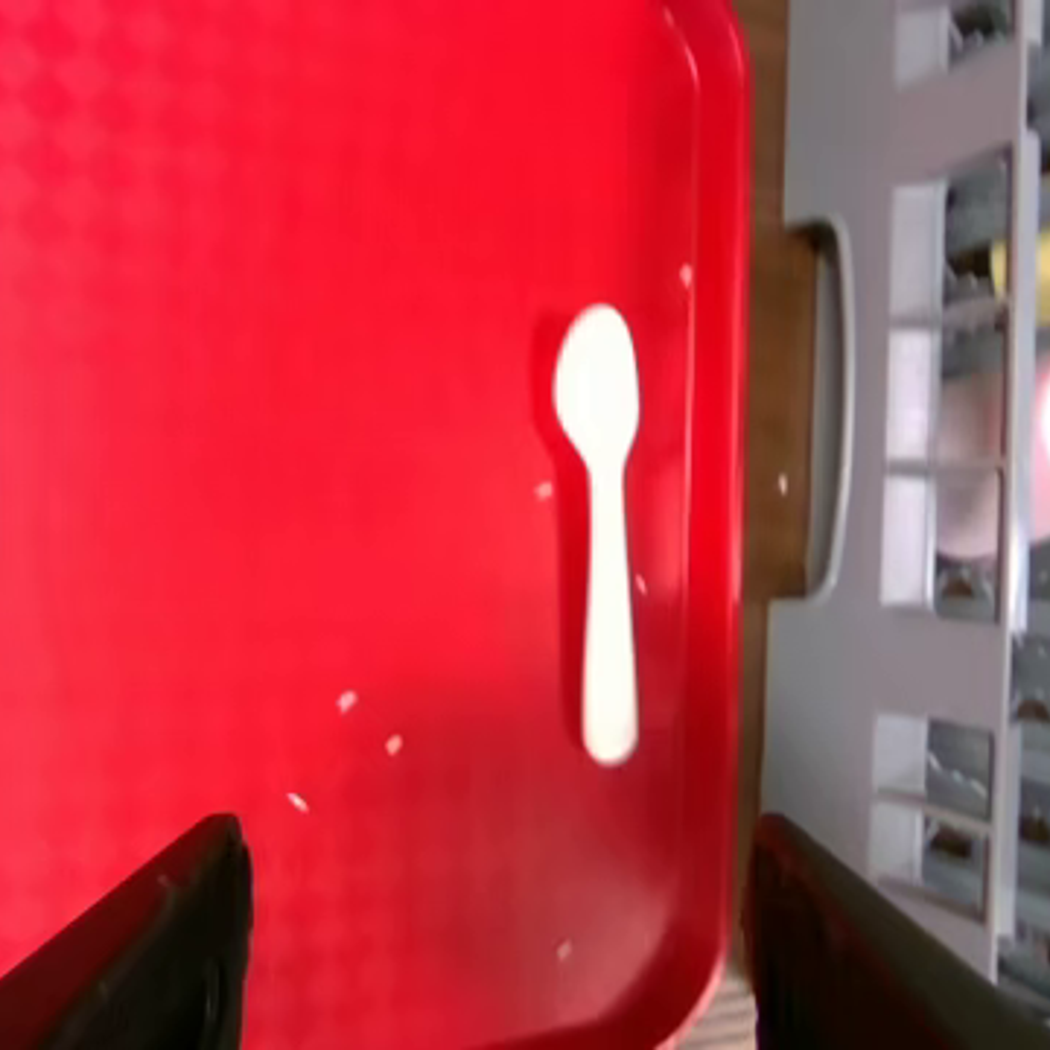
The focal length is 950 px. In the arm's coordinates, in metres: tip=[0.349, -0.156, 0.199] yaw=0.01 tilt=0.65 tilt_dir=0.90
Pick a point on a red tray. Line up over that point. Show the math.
Red tray: pixel (191, 243)
Where the gripper would land: (201, 659)
Offset right in the picture ≈ -0.006 m
Offset up in the picture ≈ 0.124 m
Picture right, in the arm's axes = (cos(yaw), sin(yaw)) = (cos(0.01), sin(0.01)) = (1.000, 0.010)
Picture up, in the arm's axes = (-sin(yaw), cos(yaw)) = (-0.010, 1.000)
Move = offset right · picture right + offset up · picture up = -0.006 · (1.000, 0.010) + 0.124 · (-0.010, 1.000) = (-0.007, 0.124) m
New position = tip + move = (0.349, -0.156) + (-0.007, 0.124) = (0.342, -0.032) m
Length of the move = √((-0.007)² + 0.124²) = 0.124 m
Lined up before moving (within 0.02 m)? 0.124 ≥ 0.02, so no
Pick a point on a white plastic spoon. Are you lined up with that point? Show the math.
White plastic spoon: pixel (599, 383)
Where the gripper would land: (201, 659)
Offset right in the picture ≈ 0.130 m
Offset up in the picture ≈ 0.092 m
Picture right, in the arm's axes = (cos(yaw), sin(yaw)) = (cos(0.01), sin(0.01)) = (1.000, 0.010)
Picture up, in the arm's axes = (-sin(yaw), cos(yaw)) = (-0.010, 1.000)
Move = offset right · picture right + offset up · picture up = 0.130 · (1.000, 0.010) + 0.092 · (-0.010, 1.000) = (0.129, 0.093) m
New position = tip + move = (0.349, -0.156) + (0.129, 0.093) = (0.478, -0.063) m
Length of the move = √(0.129² + 0.093²) = 0.159 m
Lined up (within 0.02 m)? 0.159 ≥ 0.02, so no
